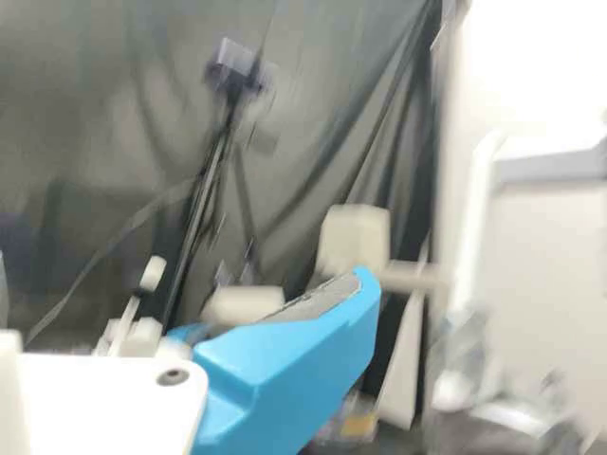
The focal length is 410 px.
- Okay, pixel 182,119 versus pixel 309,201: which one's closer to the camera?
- pixel 182,119
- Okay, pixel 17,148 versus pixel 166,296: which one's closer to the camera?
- pixel 17,148
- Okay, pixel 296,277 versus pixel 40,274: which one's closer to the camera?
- pixel 40,274
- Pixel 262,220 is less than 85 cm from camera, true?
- no
